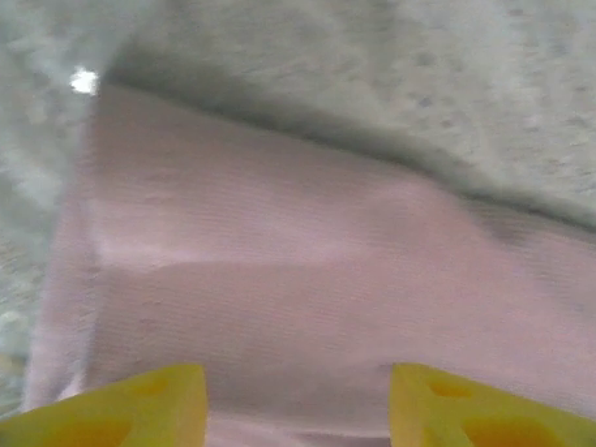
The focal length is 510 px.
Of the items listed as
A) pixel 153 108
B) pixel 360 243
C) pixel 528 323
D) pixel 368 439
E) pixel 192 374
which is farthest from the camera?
pixel 368 439

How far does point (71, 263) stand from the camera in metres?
0.146

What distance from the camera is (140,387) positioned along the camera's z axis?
0.262ft

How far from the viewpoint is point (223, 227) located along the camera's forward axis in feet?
0.426

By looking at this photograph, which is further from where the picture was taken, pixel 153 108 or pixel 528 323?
pixel 528 323

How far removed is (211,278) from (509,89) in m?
0.092

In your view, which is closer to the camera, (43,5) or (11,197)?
(43,5)

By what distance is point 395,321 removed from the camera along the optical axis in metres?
0.161

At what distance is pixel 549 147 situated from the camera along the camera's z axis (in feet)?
0.421

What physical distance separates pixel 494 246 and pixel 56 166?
0.119m

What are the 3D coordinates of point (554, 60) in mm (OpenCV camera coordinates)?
(58, -37, 114)

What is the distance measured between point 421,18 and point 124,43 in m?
0.065

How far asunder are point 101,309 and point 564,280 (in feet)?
0.454

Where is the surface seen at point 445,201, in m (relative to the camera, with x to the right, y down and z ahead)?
(0.039, -0.006, 0.135)

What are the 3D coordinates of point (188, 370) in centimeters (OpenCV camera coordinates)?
(-1.8, 2.4, 8.5)

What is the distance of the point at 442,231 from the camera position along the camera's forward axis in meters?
0.140

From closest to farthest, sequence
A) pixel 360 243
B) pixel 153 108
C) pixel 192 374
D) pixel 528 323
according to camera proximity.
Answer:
pixel 192 374 → pixel 153 108 → pixel 360 243 → pixel 528 323

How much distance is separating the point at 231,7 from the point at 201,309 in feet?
0.284

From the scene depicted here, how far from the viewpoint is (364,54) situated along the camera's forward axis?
0.112 meters

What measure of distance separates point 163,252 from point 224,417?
7.3 cm

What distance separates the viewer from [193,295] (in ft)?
0.491

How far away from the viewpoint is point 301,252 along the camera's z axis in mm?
140

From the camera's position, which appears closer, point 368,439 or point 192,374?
point 192,374
